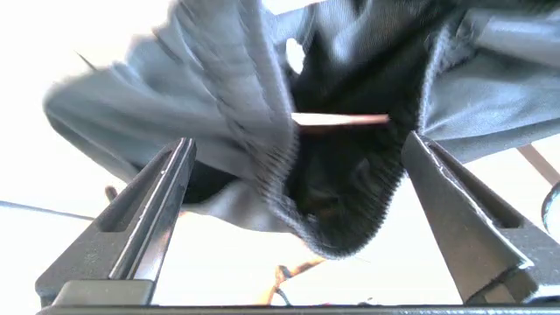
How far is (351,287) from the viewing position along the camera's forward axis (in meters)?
0.953

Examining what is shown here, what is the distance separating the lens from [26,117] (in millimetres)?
851

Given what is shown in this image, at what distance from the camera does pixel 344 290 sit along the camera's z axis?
3.114 feet

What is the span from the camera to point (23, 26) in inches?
25.86

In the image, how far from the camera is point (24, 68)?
28.97 inches

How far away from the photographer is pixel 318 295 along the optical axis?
94.0cm

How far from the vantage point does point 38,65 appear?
29.42 inches
